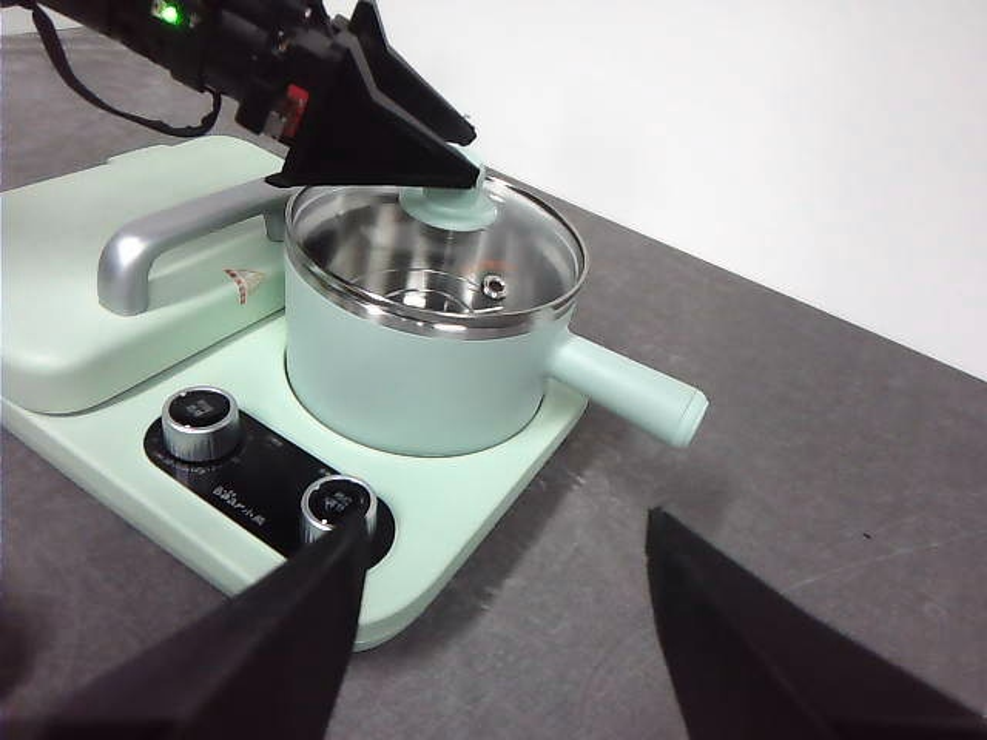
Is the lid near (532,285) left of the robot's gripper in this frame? no
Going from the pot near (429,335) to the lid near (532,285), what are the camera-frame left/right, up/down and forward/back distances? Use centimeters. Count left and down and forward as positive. -5.0, -3.1, +7.3
